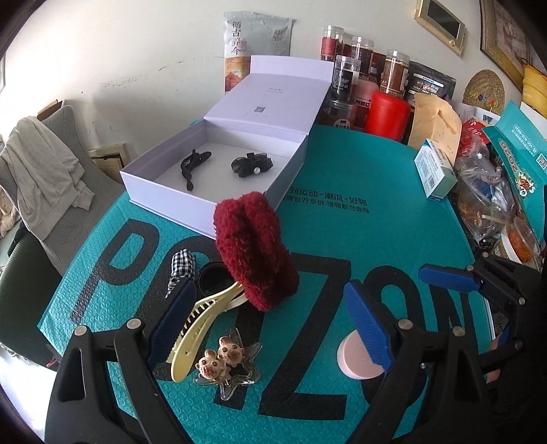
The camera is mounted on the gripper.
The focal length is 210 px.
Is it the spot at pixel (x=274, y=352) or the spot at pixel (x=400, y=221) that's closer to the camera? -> The spot at pixel (x=274, y=352).
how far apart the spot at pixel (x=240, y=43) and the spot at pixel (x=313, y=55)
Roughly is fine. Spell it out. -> Twenty-one centimetres.
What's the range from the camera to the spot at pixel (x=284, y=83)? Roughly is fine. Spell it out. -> Forty-three centimetres.
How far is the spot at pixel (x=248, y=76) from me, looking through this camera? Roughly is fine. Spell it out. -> Forty-seven centimetres.
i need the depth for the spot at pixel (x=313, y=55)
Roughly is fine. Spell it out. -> Forty-seven centimetres.
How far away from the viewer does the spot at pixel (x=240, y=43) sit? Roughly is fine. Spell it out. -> Forty-three centimetres.
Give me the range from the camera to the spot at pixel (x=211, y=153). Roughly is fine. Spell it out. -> Forty centimetres.
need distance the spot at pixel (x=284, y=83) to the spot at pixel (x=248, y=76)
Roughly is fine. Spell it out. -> Twelve centimetres.
